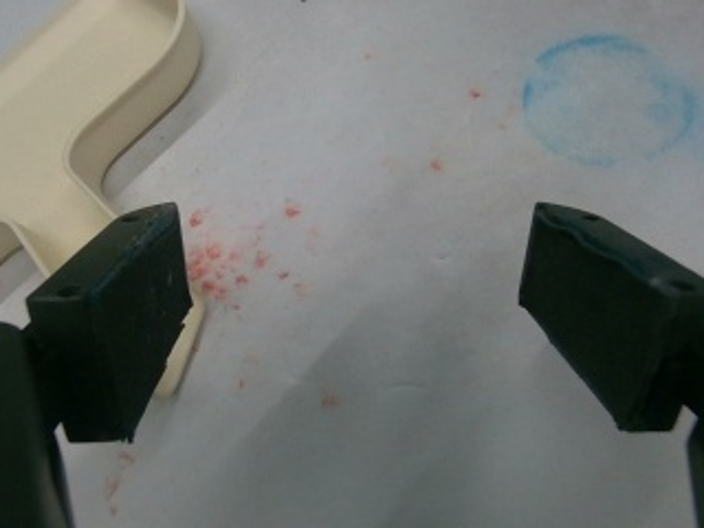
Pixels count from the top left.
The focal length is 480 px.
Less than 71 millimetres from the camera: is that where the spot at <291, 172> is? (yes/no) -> No
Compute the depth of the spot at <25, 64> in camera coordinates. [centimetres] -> Around 20.3 centimetres.
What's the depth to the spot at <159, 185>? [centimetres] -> 16.2 centimetres or so.
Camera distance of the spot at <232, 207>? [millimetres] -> 153 millimetres from the camera.
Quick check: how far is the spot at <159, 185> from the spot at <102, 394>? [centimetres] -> Best guess: 10.4 centimetres.
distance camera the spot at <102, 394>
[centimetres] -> About 7.4 centimetres.
